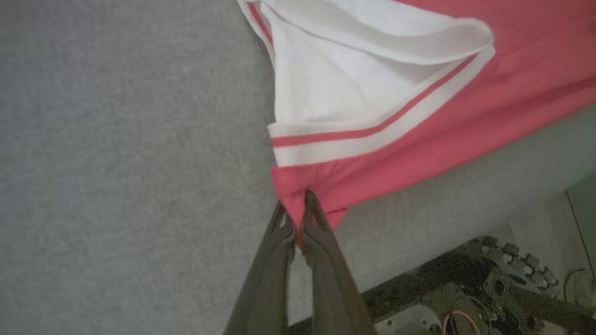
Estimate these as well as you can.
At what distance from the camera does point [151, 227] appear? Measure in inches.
4.3 in.
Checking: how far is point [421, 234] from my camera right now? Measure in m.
0.148 m.
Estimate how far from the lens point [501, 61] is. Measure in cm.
14.8 cm.
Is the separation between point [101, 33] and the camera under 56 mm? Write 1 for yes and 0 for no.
0
